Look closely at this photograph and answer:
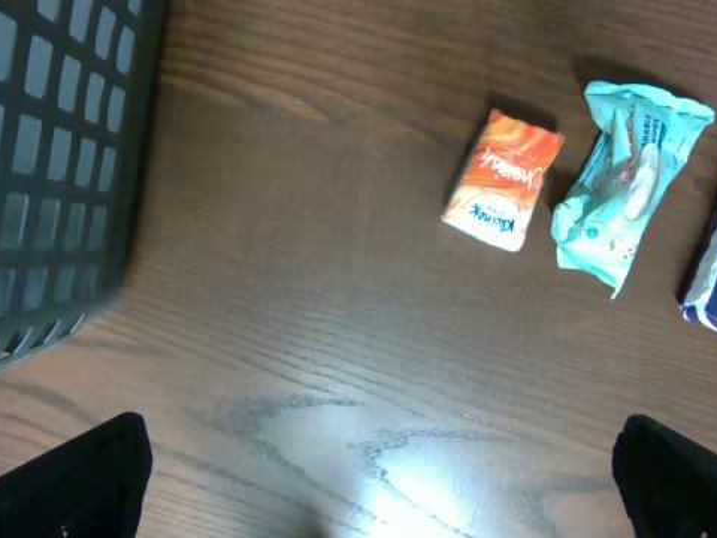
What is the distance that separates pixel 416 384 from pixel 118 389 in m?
0.21

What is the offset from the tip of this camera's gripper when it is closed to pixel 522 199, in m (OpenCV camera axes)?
(0.093, -0.075, 0.185)

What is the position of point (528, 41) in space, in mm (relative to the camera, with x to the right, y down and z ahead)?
(111, -149, 311)

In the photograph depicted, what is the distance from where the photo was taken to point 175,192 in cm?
34.7

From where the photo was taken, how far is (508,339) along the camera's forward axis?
31.6cm

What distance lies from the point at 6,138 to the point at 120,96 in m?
0.09

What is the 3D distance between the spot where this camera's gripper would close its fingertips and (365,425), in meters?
0.25

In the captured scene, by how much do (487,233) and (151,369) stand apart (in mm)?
252

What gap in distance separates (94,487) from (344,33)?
31.7 centimetres

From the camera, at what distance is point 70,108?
249 millimetres

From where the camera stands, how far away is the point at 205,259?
1.130 ft

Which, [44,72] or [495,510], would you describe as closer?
[44,72]

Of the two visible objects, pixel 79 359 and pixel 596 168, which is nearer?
pixel 596 168

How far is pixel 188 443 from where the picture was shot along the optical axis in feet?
1.14

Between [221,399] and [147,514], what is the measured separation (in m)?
0.10

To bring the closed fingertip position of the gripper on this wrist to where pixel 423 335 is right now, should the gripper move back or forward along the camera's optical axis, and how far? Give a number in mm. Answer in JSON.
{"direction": "forward", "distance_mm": 229}

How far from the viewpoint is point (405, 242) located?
1.064 ft

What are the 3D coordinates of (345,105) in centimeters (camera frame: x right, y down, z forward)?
(-0.8, -11.1, 32.9)

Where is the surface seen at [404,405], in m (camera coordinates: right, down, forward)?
(0.031, 0.092, 0.326)

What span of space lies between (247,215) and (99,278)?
101mm

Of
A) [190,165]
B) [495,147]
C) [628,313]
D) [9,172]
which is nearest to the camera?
[9,172]

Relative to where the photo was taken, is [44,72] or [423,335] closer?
[44,72]

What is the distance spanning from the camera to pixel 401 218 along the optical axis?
1.065 feet

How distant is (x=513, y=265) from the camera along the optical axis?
12.38 inches

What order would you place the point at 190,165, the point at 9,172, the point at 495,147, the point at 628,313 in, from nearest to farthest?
the point at 9,172 → the point at 495,147 → the point at 628,313 → the point at 190,165

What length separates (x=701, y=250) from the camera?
0.976ft

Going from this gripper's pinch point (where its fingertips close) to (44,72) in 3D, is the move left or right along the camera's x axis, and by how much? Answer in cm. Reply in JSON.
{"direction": "left", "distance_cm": 14.7}
